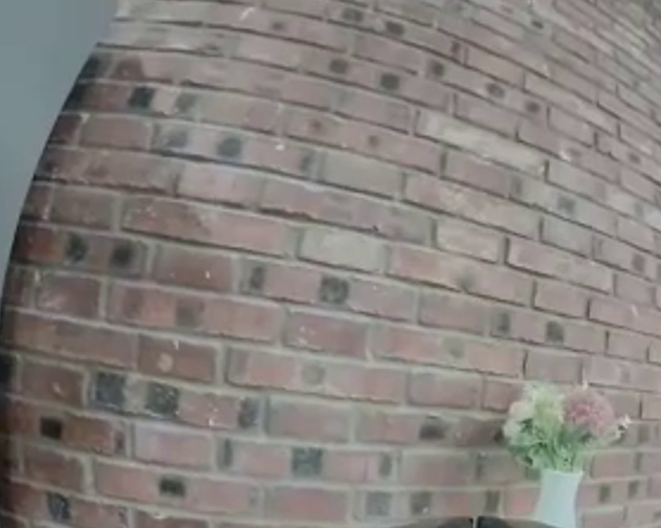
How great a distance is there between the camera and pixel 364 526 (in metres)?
0.447

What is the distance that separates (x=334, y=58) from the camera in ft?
2.032

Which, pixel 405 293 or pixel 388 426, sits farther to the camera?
pixel 405 293

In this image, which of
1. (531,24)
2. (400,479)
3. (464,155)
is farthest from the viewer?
(531,24)

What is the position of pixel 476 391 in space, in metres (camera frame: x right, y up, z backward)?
(0.216, -0.194, -0.497)

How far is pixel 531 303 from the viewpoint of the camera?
53.4 cm

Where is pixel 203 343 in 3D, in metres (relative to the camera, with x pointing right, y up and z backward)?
(-0.176, -0.102, -0.508)

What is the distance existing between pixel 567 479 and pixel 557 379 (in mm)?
205

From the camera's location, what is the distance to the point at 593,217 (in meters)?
0.580

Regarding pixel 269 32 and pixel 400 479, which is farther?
pixel 269 32

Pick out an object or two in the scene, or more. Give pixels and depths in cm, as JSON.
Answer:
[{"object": "brick wall", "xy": [383, 220], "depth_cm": 55.2}]

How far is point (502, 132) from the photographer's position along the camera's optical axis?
1.985ft

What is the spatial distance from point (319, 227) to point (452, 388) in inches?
12.21

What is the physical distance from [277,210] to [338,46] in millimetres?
318

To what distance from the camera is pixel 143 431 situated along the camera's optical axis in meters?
0.481

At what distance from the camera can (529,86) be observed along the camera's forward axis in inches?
25.05

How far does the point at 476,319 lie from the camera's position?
0.523m

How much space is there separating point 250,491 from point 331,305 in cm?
28.3
